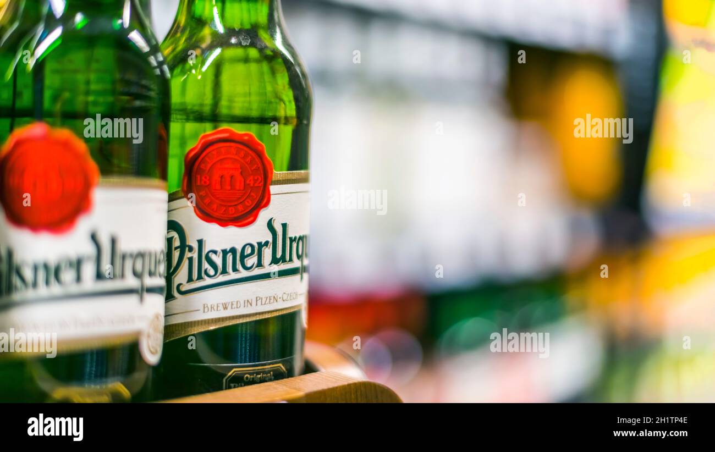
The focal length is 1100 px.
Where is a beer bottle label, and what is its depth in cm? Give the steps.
Pixel: (235, 237)
Edge pixels: (222, 325), (248, 133)
Size in pixels = √((248 − 222)² + (325 − 133)²) = 194 px
Physical size ≈ 7.9 cm
Depth = focal length × physical size ÷ size in pixels = 1100 × 7.9 ÷ 194 = 44.8 cm
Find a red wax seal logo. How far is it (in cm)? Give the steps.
Pixel: (228, 177)
Edge pixels: (221, 128), (234, 225)
Size in pixels = √((234 − 221)² + (225 − 128)²) = 98 px
Physical size ≈ 4.0 cm
Depth = focal length × physical size ÷ size in pixels = 1100 × 4.0 ÷ 98 = 44.9 cm
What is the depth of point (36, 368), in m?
0.398
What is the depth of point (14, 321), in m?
0.390
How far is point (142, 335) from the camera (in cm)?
41.4
